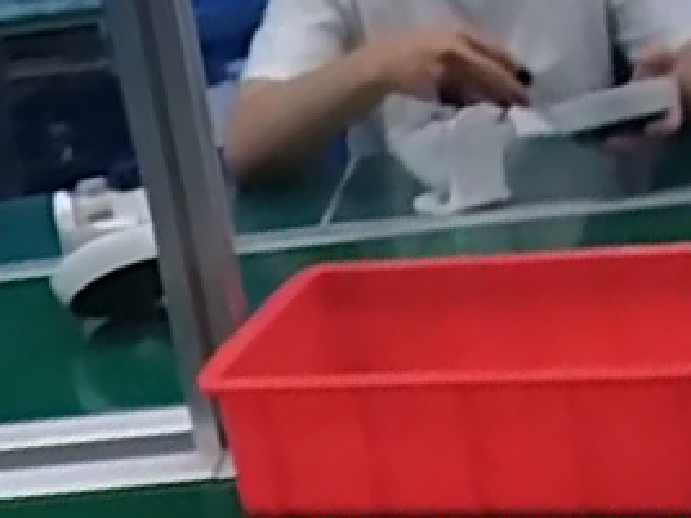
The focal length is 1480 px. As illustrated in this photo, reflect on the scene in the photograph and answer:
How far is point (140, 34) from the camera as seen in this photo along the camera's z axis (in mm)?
840

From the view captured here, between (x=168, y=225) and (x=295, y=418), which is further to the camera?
(x=168, y=225)

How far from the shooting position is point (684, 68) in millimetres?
1516

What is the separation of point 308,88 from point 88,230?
0.34 meters

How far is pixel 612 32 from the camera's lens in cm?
166.0

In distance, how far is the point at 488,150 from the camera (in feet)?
4.31

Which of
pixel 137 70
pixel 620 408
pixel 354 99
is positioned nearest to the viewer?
pixel 620 408

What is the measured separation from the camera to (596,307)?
0.90 metres

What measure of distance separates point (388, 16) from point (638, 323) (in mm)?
839

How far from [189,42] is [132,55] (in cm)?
3.3

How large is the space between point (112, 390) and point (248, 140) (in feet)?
1.47

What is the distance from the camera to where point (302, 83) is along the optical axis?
1.48 meters

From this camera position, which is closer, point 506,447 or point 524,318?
point 506,447

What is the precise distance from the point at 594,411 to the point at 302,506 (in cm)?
17.0

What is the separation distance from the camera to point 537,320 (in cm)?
91.6

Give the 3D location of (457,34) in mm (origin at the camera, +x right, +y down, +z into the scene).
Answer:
(102, -203, 1347)

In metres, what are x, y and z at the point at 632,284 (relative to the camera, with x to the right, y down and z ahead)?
(0.173, 0.015, 0.886)

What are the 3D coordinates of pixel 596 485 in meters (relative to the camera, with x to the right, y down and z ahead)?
(0.124, 0.112, 0.726)

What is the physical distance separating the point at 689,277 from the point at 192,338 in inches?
11.67

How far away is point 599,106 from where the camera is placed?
133.8 cm

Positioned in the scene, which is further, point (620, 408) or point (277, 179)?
point (277, 179)

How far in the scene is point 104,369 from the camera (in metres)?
1.15

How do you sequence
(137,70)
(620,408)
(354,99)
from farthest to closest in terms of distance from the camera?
(354,99) > (137,70) > (620,408)
